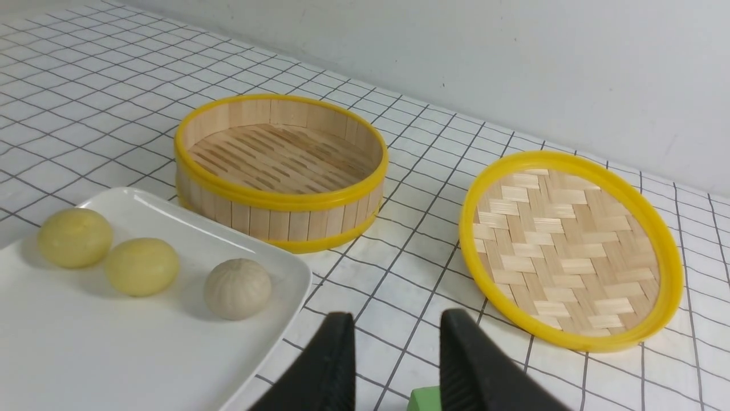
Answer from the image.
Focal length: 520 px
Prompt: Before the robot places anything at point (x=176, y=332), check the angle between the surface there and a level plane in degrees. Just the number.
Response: 1

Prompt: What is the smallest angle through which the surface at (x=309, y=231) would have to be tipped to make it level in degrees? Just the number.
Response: 89

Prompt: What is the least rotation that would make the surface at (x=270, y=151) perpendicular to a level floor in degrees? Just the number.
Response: 89

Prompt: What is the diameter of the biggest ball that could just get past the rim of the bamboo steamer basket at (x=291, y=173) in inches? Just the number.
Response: 8

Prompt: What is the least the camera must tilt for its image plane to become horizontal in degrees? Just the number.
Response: 55

